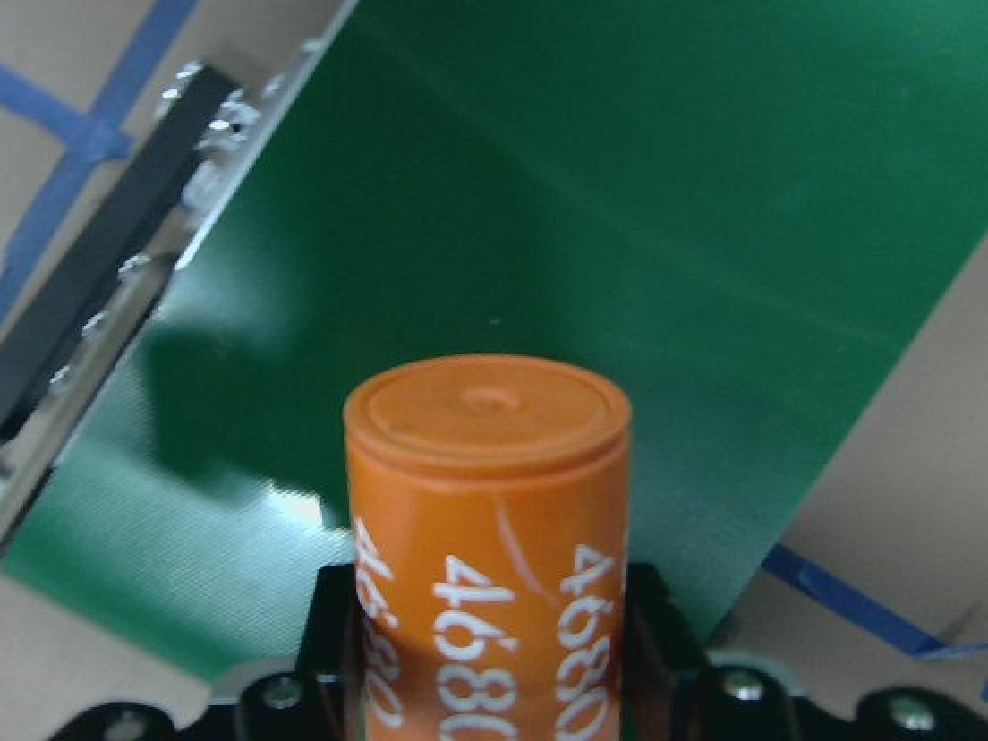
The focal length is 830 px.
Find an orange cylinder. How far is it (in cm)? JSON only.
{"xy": [489, 462], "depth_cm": 11.9}
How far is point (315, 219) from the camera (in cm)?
17.6
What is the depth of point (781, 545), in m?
0.276
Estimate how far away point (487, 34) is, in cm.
17.5
